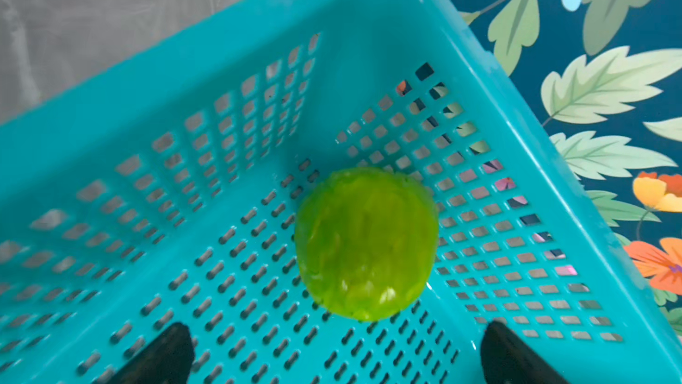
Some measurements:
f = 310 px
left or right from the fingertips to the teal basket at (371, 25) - Right
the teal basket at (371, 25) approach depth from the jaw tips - 3.2 inches
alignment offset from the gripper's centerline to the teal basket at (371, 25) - Right: 0.5 inches; up: 3.0 inches
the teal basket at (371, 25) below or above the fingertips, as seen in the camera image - Above
